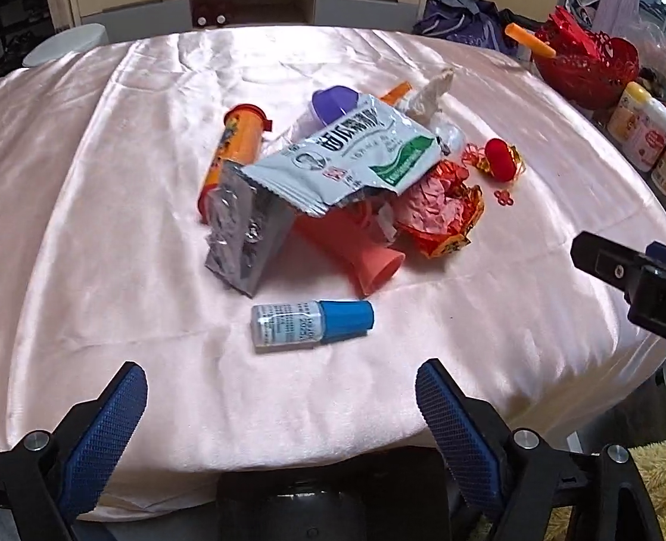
Please compare point (x=285, y=182) and point (x=379, y=54) and say which is nearer to the camera.
=> point (x=285, y=182)
Please compare point (x=33, y=51) and the grey-white packet near (x=344, y=162) and say which is nearer to the camera.
=> grey-white packet near (x=344, y=162)
Please compare the blue-capped bottle near (x=314, y=326) and point (x=383, y=71) and say which is nearer to the camera.
=> blue-capped bottle near (x=314, y=326)
Please compare point (x=180, y=16) and point (x=58, y=319) and say which is nearer to the camera.
=> point (x=58, y=319)
Not the pixel distance, the real one: how far is the grey-white packet near (x=344, y=162) from the blue-capped bottle near (x=314, y=326) in inches? Leave out the unit.
=> 2.9
Could you work out the distance between point (x=379, y=54) and point (x=285, y=182) in inches? Leave out the unit.
=> 14.4
Camera-to-point (x=296, y=341) range in inches? Leave out the unit.
=> 6.5
How far is point (x=33, y=51) away from point (x=180, y=16) in inches? Leave out the unit.
=> 23.9
